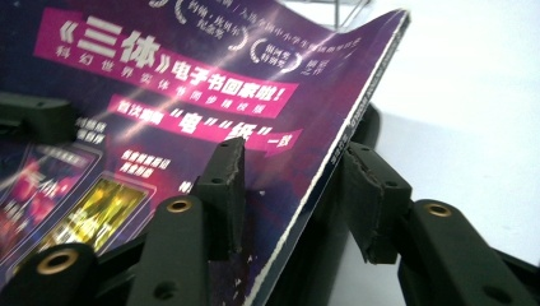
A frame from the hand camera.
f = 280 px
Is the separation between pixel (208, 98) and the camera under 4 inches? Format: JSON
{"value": false}
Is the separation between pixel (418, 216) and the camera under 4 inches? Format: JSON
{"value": true}
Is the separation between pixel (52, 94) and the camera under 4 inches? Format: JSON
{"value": false}
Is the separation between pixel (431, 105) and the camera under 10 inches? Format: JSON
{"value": true}
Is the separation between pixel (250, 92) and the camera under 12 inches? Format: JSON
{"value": true}
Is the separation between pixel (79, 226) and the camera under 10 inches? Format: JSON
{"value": true}
